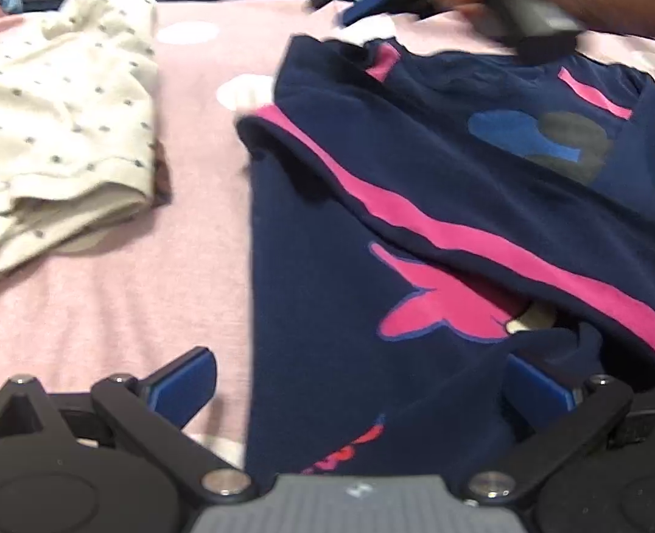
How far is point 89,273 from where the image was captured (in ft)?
0.67

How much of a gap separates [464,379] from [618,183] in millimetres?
195

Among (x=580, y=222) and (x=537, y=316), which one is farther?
(x=580, y=222)

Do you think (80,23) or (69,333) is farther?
(80,23)

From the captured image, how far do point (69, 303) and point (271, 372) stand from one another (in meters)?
0.11

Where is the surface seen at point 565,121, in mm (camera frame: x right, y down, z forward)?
(191, -116, 316)

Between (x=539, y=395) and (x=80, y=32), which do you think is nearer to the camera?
(x=539, y=395)

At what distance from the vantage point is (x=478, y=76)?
0.36 metres

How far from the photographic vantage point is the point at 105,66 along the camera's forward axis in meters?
0.26

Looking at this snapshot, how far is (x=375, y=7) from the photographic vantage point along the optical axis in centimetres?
30.4

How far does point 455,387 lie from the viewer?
0.16 m

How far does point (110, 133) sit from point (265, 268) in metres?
0.12

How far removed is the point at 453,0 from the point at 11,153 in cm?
28.3

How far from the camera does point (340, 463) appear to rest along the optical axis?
0.14 metres

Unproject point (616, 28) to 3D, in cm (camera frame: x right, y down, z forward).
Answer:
(15.1, -12.4, 17.8)

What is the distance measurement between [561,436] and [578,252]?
16.9 cm

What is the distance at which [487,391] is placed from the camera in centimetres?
15.6

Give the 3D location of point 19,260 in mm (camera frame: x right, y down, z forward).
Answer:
(-158, -1, 193)

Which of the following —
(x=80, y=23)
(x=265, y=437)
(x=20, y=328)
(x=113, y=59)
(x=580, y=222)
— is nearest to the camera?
(x=265, y=437)

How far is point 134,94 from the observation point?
0.25 meters

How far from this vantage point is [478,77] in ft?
1.18

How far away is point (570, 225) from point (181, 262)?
0.21m

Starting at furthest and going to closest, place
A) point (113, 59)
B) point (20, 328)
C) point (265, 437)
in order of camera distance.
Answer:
point (113, 59)
point (20, 328)
point (265, 437)
